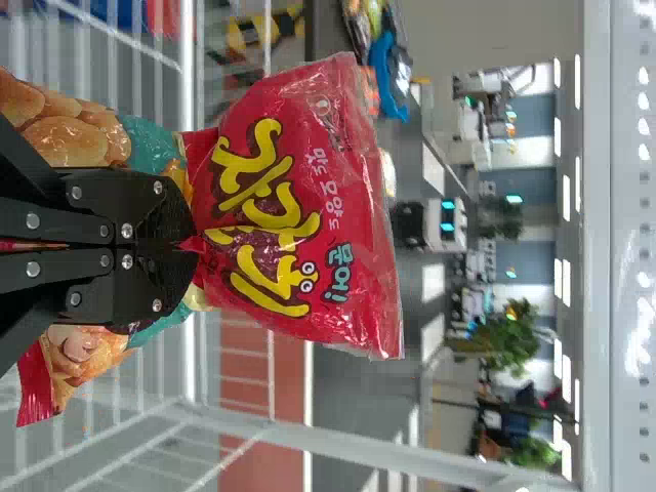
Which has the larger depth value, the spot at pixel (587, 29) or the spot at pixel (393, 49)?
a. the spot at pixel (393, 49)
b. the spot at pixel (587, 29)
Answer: a
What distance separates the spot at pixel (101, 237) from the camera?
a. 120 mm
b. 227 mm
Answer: a
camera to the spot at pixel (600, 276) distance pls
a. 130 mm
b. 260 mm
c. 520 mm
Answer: b
